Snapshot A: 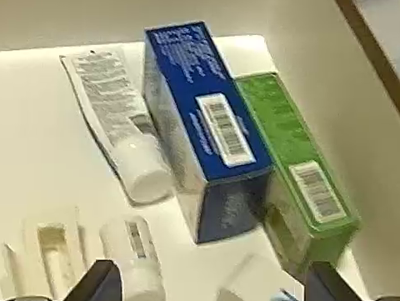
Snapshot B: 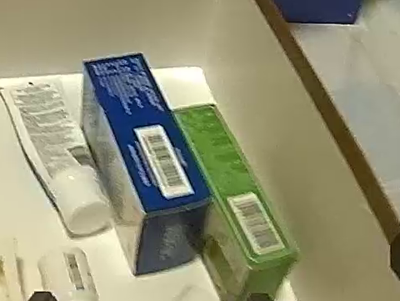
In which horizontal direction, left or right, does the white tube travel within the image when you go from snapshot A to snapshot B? left
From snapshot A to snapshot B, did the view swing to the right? yes
